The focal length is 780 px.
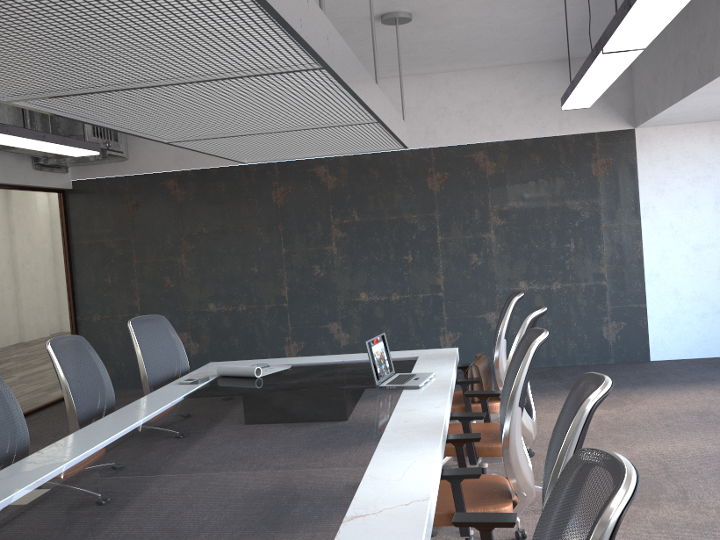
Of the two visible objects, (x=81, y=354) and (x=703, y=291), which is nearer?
(x=81, y=354)

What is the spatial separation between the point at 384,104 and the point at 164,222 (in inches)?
202

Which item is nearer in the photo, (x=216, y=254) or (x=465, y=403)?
(x=465, y=403)

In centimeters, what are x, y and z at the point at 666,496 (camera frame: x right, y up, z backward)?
(176, -130, -444)

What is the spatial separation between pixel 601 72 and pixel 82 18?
3083 millimetres

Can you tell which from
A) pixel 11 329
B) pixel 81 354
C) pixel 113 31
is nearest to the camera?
pixel 113 31

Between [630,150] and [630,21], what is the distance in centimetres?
540

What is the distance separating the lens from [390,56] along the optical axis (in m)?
7.61

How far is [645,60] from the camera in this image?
7567 millimetres

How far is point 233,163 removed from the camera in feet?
29.6

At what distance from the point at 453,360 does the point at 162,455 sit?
2303 millimetres

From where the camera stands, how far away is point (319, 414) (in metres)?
3.98

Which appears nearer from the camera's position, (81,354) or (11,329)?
(81,354)

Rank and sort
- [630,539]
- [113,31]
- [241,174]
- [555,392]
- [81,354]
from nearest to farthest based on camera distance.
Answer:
[113,31], [630,539], [81,354], [555,392], [241,174]

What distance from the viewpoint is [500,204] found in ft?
28.2

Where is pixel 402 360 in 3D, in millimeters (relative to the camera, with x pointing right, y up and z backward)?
(295, -625, -5390)

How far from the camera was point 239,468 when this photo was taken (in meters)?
3.15

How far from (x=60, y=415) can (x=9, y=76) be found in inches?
240

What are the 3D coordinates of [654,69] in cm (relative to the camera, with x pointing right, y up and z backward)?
(278, 189, -724)

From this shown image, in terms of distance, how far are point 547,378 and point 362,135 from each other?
3841 millimetres

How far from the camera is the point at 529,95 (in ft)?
27.8

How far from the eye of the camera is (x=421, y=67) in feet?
27.0

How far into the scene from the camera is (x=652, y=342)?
8.43m
